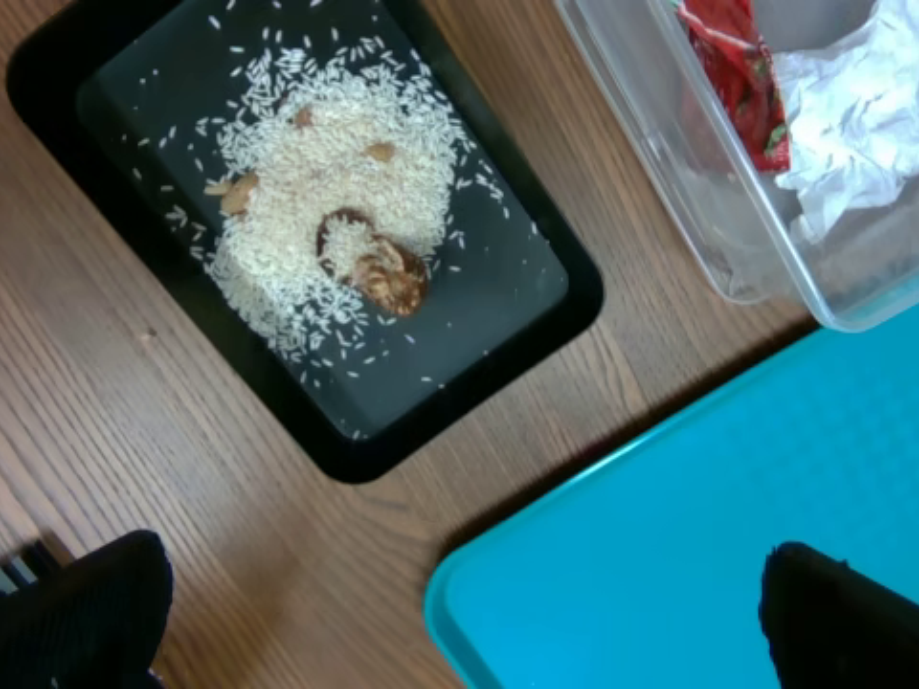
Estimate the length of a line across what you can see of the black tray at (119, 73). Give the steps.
Real span ≈ 19.8 cm
Opposite edges: (172, 296), (453, 60)
Span in pixels = sqrt((453 - 172)^2 + (296 - 60)^2) = 367 px
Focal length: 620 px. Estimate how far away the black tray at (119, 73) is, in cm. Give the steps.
Depth = focal length * real span / span in pixels = 620 * 19.8 / 367 = 33.4 cm
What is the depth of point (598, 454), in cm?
39.2
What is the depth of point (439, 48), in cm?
32.8
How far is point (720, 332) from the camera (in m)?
0.38
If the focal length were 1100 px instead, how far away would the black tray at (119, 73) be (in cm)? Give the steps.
Depth = focal length * real span / span in pixels = 1100 * 19.8 / 367 = 59.3 cm
